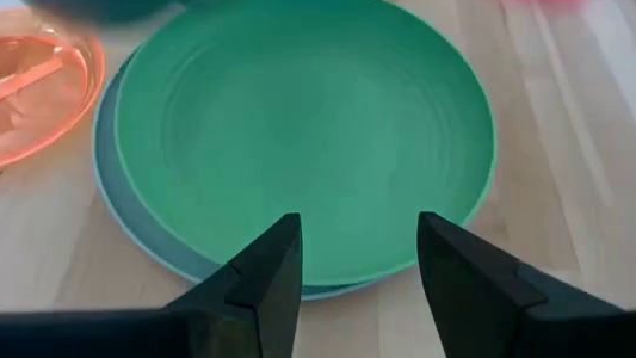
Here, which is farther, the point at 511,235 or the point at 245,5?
the point at 245,5

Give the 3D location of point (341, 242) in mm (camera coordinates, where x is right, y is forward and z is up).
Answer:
(15, 238, -39)

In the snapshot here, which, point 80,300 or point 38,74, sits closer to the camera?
point 80,300

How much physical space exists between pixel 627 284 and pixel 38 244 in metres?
0.375

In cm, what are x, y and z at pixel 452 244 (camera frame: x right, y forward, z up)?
(2.9, 8.3, -1.4)

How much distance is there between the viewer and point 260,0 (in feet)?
1.010

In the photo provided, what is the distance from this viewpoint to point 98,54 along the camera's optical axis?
0.305m

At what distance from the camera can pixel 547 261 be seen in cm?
25.8

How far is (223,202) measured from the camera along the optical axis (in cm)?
24.7

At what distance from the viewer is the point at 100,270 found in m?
0.227

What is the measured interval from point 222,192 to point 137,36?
17.6 centimetres

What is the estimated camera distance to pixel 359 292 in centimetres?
23.5

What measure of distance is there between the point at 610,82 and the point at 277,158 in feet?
1.055

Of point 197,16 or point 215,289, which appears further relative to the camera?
point 197,16

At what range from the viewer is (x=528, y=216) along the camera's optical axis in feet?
0.900

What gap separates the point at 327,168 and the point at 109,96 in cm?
16.2

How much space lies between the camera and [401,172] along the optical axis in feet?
0.880

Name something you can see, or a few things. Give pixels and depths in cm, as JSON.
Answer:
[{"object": "large green plate", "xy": [302, 127], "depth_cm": 28.5}, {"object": "pale mint plate", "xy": [135, 214], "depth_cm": 22.7}]
